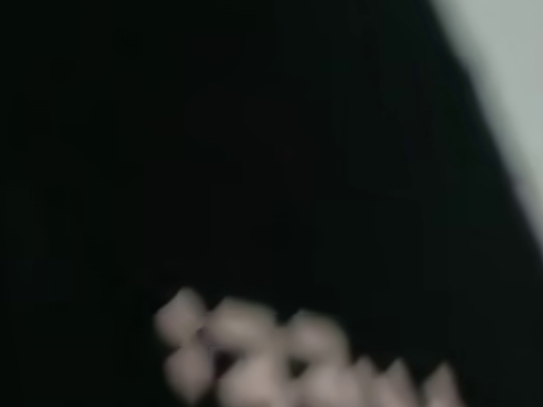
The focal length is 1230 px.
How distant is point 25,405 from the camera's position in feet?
1.000

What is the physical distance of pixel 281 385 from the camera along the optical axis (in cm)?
40.7

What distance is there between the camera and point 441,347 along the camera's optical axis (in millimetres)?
516

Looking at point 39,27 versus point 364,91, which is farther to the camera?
point 364,91

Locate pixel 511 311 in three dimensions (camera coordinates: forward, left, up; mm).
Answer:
(591, -114, -51)

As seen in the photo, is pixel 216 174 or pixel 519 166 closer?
pixel 216 174

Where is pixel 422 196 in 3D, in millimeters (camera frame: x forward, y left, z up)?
(583, -71, 3)

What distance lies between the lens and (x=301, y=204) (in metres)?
0.485

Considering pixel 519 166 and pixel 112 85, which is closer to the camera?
pixel 112 85

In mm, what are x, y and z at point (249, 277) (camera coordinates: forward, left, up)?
(427, 8, -26)

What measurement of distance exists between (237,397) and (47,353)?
0.081m

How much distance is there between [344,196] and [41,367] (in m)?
0.226

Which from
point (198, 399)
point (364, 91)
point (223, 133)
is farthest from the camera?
point (364, 91)

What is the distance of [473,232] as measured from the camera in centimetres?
60.7

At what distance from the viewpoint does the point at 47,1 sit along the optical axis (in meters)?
0.414

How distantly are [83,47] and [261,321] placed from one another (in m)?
0.112

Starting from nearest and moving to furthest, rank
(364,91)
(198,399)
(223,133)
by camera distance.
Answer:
(198,399)
(223,133)
(364,91)

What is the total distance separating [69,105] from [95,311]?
0.079 m

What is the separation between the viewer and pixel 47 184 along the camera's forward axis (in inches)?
14.19

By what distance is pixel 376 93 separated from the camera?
23.79 inches

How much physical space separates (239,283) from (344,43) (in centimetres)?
22.1

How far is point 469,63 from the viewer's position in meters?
0.740

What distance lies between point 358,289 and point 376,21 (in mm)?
216
